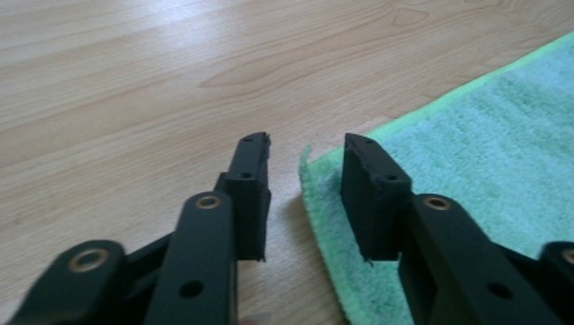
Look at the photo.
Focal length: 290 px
1. Depth reading at pixel (119, 187) in cm?
11.2 cm.
2. Depth reading at pixel (140, 160) in cm?
11.9 cm.
3. Depth reading at pixel (179, 163) in cm?
12.0 cm.
4. Depth reading at pixel (500, 203) in cm?
12.7 cm.
